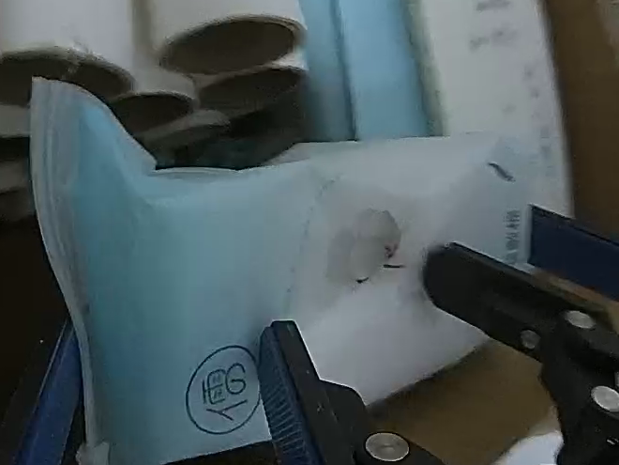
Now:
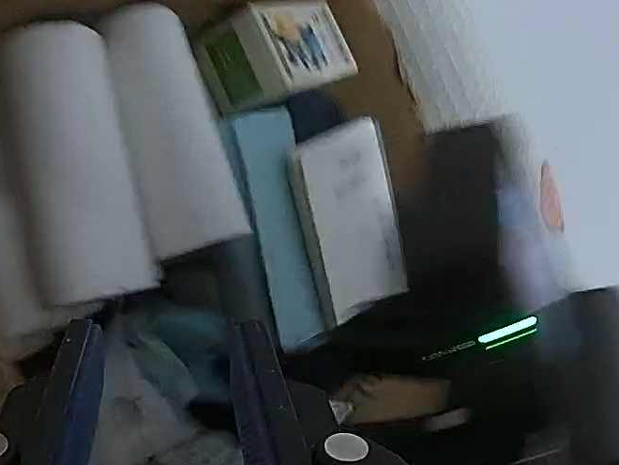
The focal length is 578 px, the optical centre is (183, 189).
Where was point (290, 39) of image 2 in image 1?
out of view
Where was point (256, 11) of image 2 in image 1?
out of view
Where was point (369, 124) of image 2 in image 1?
out of view
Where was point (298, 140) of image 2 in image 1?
out of view
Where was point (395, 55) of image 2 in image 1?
out of view
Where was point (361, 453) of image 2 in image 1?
on the gripper
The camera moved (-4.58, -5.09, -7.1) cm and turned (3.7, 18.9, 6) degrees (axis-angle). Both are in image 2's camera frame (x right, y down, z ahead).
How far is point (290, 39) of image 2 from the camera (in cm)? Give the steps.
In image 1: out of view, so can't triangulate
Depth by eye ≈ 27.8 cm
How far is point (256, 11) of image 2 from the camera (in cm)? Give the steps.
In image 1: out of view, so can't triangulate
Depth by eye ≈ 26.4 cm
